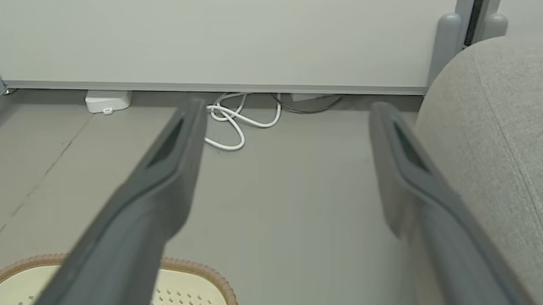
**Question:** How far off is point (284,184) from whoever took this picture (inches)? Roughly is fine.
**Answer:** Approx. 29 in

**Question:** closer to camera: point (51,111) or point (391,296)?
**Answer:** Point (391,296)

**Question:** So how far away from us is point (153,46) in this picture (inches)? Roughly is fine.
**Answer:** Approx. 31 in

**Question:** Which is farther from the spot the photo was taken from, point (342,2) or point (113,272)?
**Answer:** Point (342,2)

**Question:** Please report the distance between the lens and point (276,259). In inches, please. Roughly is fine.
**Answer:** Approx. 25 in

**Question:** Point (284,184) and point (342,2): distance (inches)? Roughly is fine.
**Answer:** Approx. 13 in

